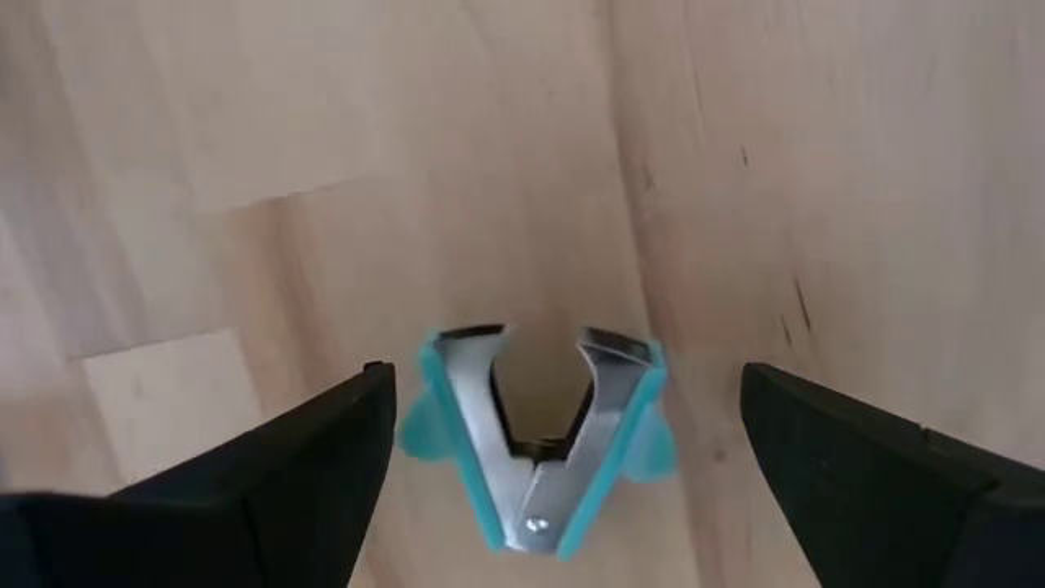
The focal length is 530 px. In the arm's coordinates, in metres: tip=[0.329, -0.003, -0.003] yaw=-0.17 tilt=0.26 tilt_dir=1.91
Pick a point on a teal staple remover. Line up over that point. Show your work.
Teal staple remover: pixel (531, 445)
Where the gripper would land: (575, 391)
Offset right in the image ≈ -0.009 m
Offset up in the image ≈ -0.011 m
Image right, in the arm's axes = (cos(yaw), sin(yaw)) = (cos(-0.17), sin(-0.17)) = (0.986, -0.169)
Image up, in the arm's axes = (-sin(yaw), cos(yaw)) = (0.169, 0.986)
Move = offset right * image right + offset up * image up = -0.009 * (0.986, -0.169) + (-0.011) * (0.169, 0.986) = (-0.011, -0.009) m
Goal = tip + move = (0.329, -0.003) + (-0.011, -0.009) = (0.318, -0.012) m
Length of the move = sqrt((-0.011)^2 + (-0.009)^2) = 0.014 m
Lined up to begin with (within 0.02 m)? 0.014 < 0.02, so yes
